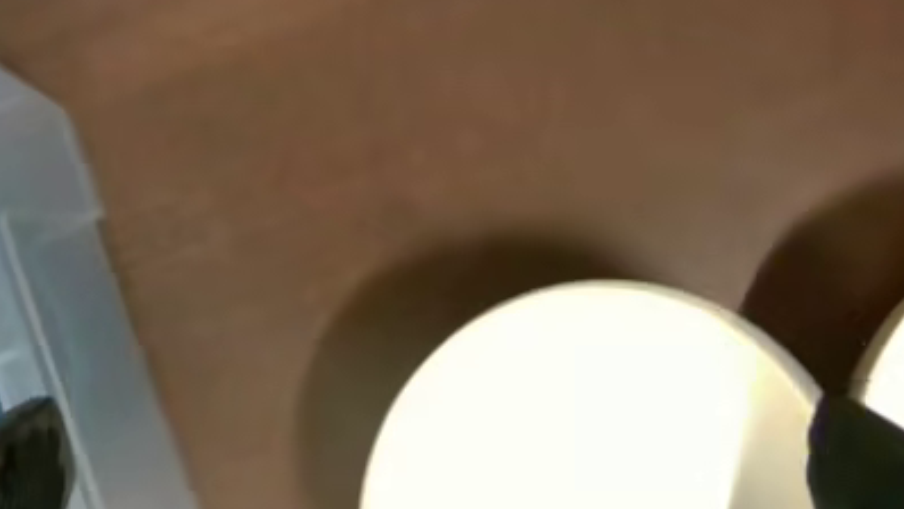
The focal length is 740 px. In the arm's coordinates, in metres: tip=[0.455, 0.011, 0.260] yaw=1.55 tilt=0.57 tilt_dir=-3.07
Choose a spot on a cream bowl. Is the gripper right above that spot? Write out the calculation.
Cream bowl: pixel (587, 432)
Where the gripper would land: (456, 318)
Error right in the picture ≈ 0.061 m
Error up in the picture ≈ -0.052 m
Picture right, in the arm's axes = (cos(yaw), sin(yaw)) = (cos(1.55), sin(1.55)) = (0.021, 1.000)
Picture up, in the arm's axes = (-sin(yaw), cos(yaw)) = (-1.000, 0.021)
Move = error right * picture right + error up * picture up = 0.061 * (0.021, 1.000) + (-0.052) * (-1.000, 0.021) = (0.053, 0.060) m
Target = tip + move = (0.455, 0.011) + (0.053, 0.060) = (0.508, 0.071) m
Distance to move = sqrt(0.053^2 + 0.060^2) = 0.080 m
Lined up (within 0.02 m)? 0.080 >= 0.02, so no
